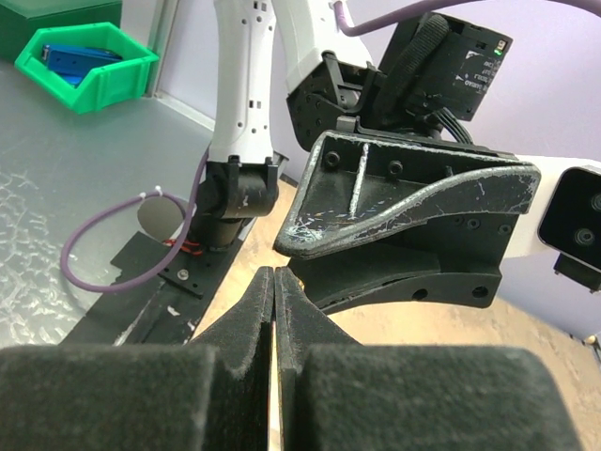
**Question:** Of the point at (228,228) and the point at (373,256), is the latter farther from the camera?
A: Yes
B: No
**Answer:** B

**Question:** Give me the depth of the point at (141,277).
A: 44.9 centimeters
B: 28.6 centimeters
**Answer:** A

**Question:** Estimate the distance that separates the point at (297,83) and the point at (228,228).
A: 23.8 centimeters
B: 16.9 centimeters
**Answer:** A

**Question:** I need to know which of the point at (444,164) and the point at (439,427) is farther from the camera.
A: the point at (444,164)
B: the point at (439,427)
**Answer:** A

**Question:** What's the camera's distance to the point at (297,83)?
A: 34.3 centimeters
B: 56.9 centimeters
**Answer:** A

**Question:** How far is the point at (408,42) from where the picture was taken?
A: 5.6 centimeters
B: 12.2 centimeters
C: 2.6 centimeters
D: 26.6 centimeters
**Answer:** D

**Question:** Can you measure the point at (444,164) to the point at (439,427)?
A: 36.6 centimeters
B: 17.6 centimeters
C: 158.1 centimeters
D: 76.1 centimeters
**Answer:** B

